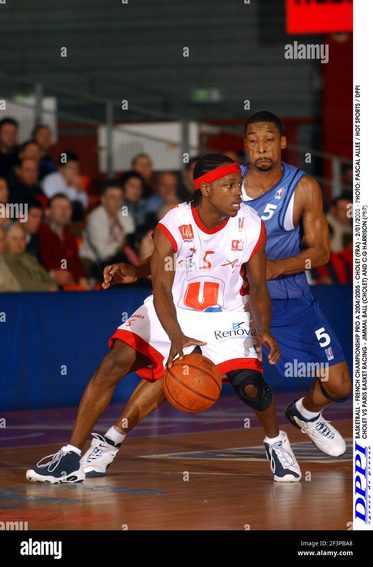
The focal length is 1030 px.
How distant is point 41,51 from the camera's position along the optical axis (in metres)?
19.8

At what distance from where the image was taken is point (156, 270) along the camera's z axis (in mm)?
6191

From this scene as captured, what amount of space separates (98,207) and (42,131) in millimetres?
1820

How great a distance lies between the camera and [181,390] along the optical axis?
587 cm

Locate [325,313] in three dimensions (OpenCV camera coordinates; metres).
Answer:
(1.63, 0.35, 12.09)

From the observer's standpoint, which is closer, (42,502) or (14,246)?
(42,502)

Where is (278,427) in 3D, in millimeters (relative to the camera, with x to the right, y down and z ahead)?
(573, 898, 6449)

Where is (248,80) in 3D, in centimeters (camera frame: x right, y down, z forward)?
(119, -388, 1981)

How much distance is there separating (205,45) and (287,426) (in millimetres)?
12165

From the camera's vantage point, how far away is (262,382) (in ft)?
20.4

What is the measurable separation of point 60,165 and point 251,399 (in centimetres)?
844

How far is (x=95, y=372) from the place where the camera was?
21.1 feet

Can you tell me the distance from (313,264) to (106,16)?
541 inches

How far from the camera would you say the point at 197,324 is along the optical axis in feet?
20.8

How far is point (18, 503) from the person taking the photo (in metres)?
5.69

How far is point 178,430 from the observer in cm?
901

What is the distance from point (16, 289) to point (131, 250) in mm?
1446

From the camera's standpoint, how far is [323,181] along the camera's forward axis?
1811 centimetres

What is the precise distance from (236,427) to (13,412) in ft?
8.03
